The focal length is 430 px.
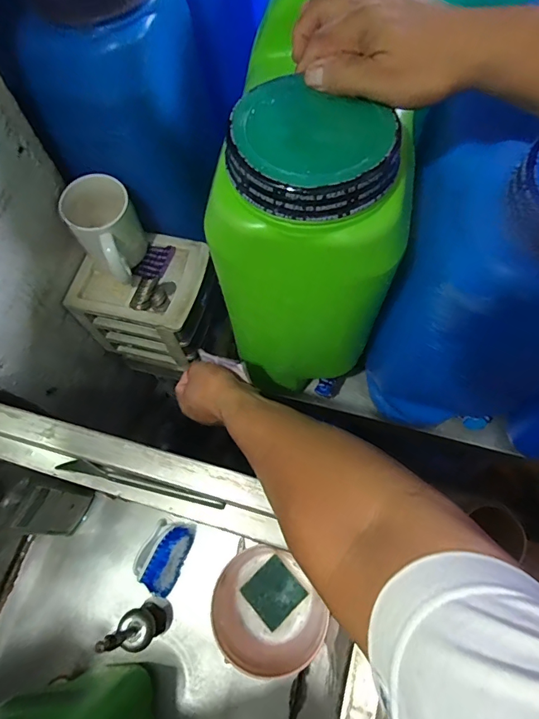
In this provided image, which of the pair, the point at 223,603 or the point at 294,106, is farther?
the point at 223,603

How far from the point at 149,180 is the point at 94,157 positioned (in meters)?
0.067

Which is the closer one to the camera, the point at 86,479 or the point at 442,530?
the point at 442,530

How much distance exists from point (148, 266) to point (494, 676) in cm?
55.8

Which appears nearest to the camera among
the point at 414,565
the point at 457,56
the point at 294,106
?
the point at 414,565

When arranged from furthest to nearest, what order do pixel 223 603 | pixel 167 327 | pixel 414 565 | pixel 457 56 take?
1. pixel 223 603
2. pixel 167 327
3. pixel 457 56
4. pixel 414 565

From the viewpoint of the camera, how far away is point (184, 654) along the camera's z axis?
71.0 cm

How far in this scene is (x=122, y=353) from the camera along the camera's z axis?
2.339 feet

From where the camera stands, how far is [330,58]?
0.296m

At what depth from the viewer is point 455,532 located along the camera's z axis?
0.219 m

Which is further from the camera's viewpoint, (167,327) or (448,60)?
(167,327)

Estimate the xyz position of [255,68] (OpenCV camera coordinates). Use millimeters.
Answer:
(-14, -306, 452)

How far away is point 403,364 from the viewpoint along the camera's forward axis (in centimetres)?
50.2

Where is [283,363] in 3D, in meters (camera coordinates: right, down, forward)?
(0.018, 0.004, 0.529)

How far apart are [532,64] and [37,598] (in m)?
0.959

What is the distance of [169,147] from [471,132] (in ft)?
1.117

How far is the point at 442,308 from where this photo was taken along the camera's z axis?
36.3cm

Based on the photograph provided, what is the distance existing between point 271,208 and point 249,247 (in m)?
0.046

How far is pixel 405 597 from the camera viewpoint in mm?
192

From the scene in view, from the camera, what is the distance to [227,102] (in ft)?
1.896

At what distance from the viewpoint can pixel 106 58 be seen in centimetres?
41.0

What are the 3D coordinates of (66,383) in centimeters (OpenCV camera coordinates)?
(-30.6, 3.7, 64.9)

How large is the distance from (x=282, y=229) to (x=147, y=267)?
1.104 ft
